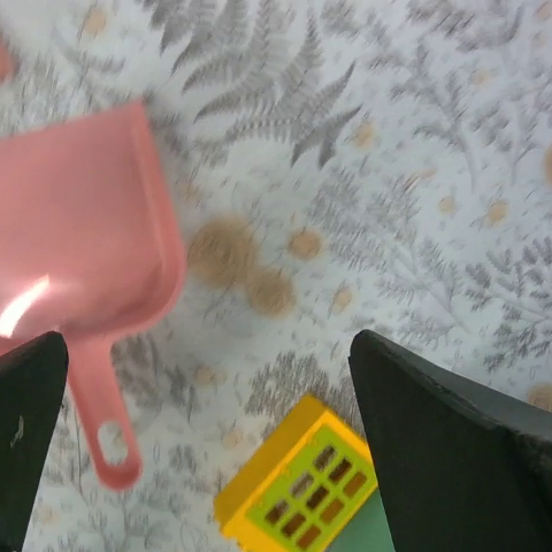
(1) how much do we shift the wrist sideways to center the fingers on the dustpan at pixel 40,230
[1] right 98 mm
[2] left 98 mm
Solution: [2] left 98 mm
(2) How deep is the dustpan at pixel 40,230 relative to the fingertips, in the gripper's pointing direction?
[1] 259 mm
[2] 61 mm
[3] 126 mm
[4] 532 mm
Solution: [3] 126 mm
